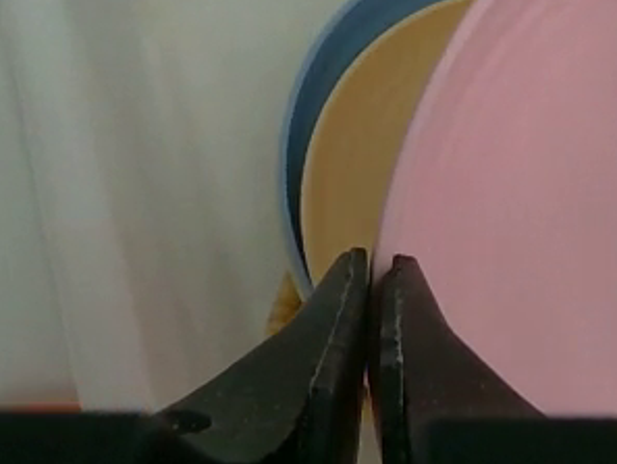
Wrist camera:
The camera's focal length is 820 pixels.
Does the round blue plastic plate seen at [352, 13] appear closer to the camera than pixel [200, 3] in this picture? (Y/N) Y
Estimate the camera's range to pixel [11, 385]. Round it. 0.33 m
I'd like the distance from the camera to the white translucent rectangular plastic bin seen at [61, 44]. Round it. 0.25 m
